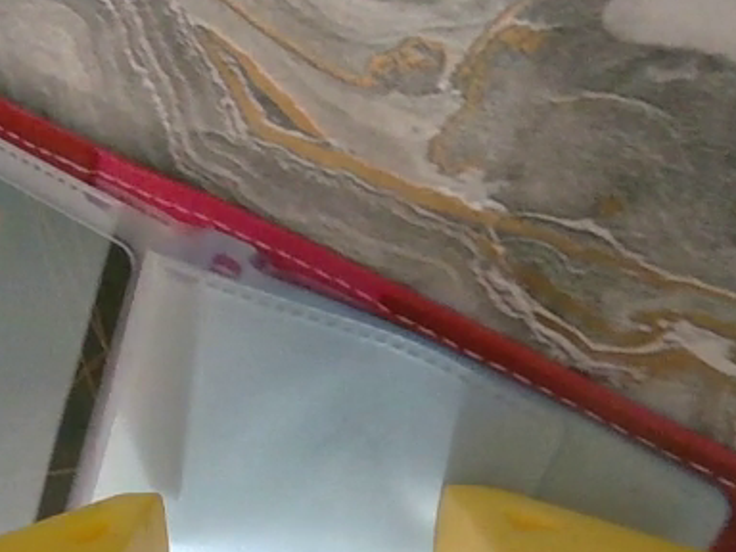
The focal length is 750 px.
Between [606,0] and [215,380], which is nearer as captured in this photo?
[606,0]

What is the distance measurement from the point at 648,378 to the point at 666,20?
0.039 metres

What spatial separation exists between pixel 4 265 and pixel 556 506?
0.272 ft

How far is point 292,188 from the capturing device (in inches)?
3.78

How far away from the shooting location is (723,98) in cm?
7.9

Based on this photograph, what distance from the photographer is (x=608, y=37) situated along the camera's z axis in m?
0.080

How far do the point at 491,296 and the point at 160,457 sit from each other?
0.177 feet

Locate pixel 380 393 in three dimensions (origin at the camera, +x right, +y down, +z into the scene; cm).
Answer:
(0.1, 1.5, 9.8)

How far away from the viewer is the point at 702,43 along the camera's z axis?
0.255ft

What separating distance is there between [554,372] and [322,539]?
0.041 meters

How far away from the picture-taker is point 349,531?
0.106 m

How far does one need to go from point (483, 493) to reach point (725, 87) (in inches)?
2.01

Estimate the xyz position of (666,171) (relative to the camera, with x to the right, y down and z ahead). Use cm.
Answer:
(3.2, -1.1, 8.2)

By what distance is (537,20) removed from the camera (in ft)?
0.268

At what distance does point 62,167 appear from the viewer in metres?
0.101

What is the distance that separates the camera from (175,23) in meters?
0.095

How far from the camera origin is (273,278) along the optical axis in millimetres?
98

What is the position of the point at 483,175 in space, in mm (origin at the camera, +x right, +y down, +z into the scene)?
(13, -12, 88)

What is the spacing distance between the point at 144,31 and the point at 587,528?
8.0 cm

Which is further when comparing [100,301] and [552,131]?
[100,301]
